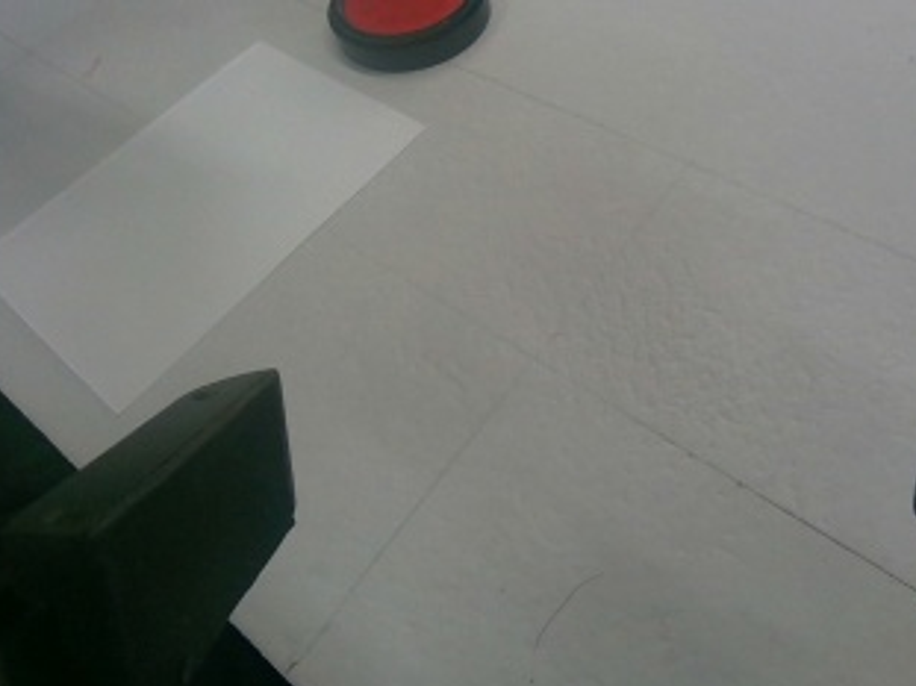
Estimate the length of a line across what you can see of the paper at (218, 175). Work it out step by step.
Actual size ≈ 14.7 cm
Edge pixels: (43, 340), (324, 76)
Size in the image = sqrt((324 - 43)^2 + (340 - 76)^2) = 386 px
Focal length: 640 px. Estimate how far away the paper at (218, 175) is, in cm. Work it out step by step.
Distance = focal length * actual size / size in the image = 640 * 14.7 / 386 = 24.4 cm
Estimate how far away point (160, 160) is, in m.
0.257
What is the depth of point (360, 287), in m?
0.216
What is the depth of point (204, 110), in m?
0.268
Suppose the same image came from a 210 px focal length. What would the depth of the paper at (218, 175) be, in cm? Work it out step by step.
Distance = focal length * actual size / size in the image = 210 * 14.7 / 386 = 8.0 cm
